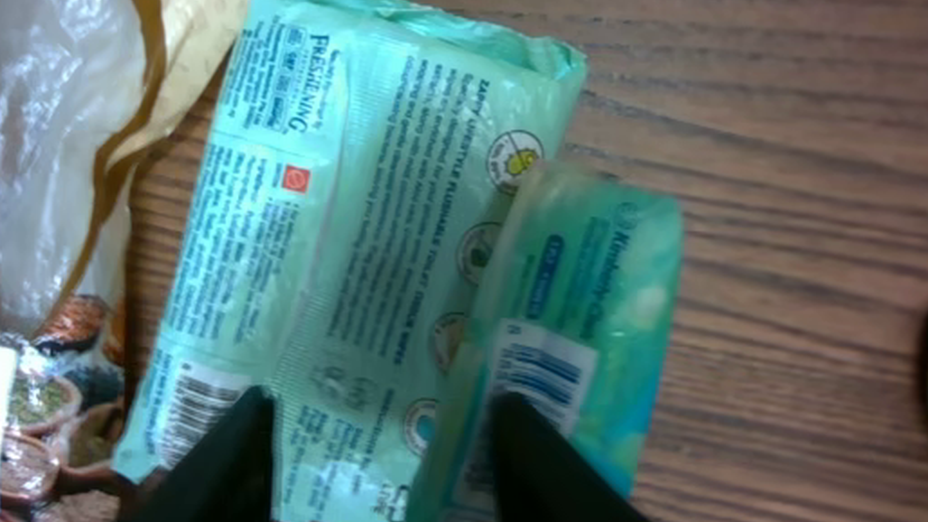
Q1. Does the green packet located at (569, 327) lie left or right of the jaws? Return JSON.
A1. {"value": "right"}

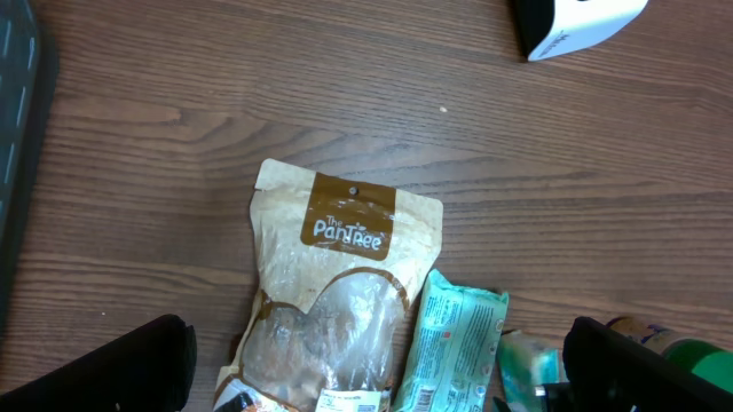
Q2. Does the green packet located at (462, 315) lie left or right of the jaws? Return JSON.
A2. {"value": "right"}

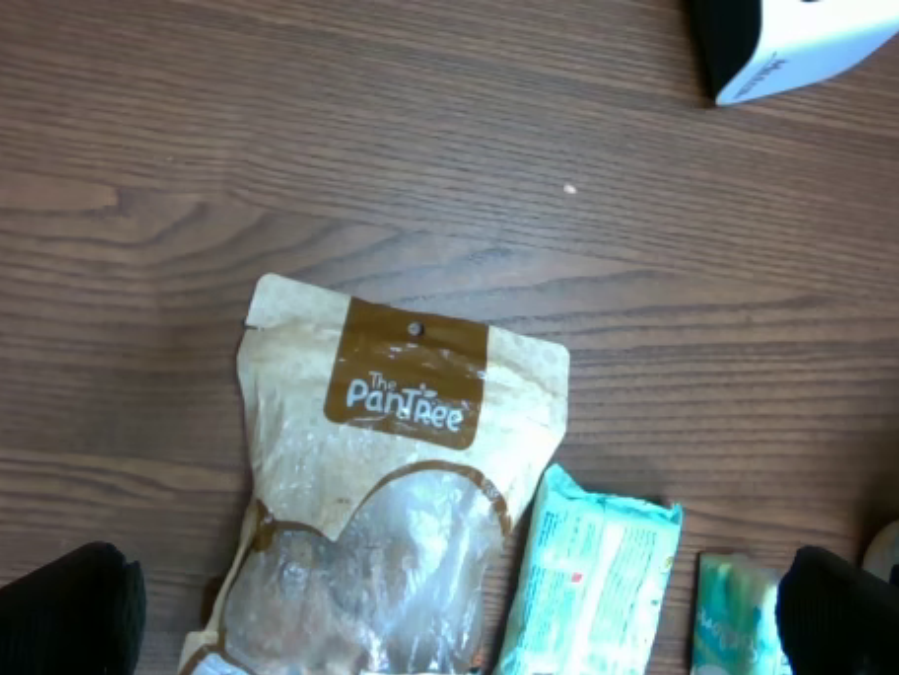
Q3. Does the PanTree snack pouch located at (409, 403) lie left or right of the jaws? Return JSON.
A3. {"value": "left"}

